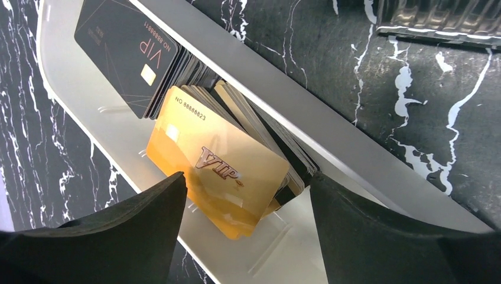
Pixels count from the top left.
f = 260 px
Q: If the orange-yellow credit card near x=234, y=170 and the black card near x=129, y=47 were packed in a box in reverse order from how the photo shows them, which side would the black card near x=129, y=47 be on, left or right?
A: right
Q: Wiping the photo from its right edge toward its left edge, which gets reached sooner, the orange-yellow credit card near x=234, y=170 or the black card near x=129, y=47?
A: the orange-yellow credit card
